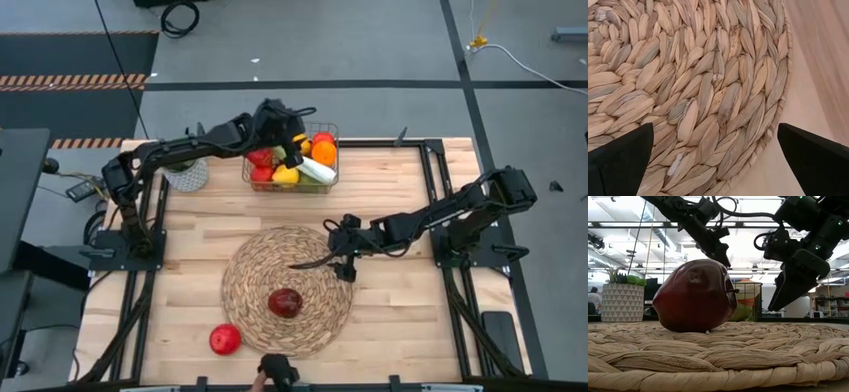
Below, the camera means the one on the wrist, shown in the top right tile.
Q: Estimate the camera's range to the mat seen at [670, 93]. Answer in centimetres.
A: 14.3 cm
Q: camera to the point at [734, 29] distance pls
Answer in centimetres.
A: 16.6 cm
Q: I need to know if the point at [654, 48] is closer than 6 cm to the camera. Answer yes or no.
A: no
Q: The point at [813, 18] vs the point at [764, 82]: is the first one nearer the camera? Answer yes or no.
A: no
